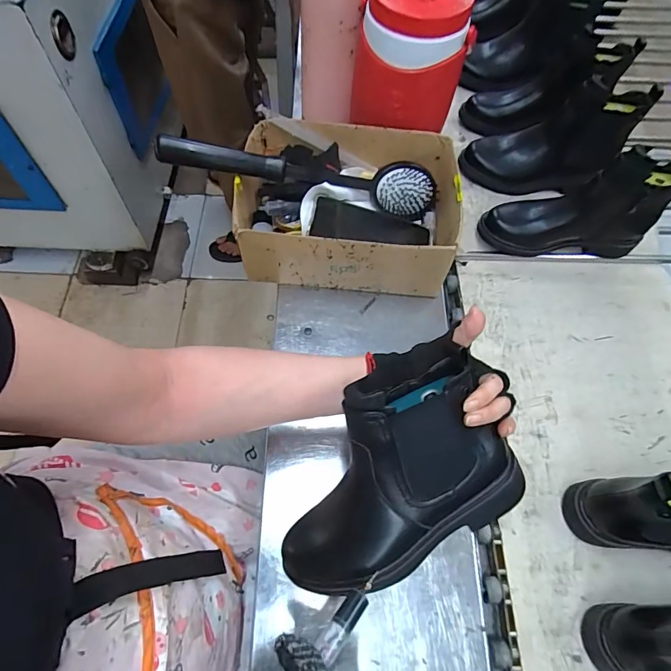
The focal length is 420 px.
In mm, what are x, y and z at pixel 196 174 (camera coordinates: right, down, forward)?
(-521, -597, 1586)

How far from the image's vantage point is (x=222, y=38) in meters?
0.883

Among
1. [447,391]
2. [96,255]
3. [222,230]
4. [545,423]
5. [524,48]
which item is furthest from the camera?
[222,230]

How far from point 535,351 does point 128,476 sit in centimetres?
52.6

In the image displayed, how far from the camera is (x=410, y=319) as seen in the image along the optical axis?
57.0 cm

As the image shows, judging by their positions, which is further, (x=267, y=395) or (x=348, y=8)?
(x=348, y=8)

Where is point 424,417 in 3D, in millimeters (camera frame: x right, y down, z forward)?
(72, 68, 345)

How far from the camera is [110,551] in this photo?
0.309 m

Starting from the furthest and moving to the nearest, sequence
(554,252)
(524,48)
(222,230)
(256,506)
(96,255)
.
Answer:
1. (222,230)
2. (96,255)
3. (524,48)
4. (554,252)
5. (256,506)

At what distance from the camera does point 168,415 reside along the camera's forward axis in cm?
32.9

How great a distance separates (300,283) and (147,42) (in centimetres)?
109.4

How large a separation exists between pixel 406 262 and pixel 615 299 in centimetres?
35.1

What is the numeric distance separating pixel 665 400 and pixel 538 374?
0.162 m

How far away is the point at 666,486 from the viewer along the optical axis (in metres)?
0.366

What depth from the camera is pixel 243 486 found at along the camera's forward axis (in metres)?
0.482

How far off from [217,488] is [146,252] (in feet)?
3.602

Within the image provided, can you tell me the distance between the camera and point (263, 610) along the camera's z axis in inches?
19.27

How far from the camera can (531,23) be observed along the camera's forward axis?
0.778 meters

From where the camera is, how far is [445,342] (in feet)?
1.188

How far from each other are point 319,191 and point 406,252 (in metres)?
0.148

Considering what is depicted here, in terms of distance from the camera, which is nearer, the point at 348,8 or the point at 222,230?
the point at 348,8

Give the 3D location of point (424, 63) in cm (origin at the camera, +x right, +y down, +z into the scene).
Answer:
(10.8, -33.0, 53.0)

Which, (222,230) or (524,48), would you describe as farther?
(222,230)
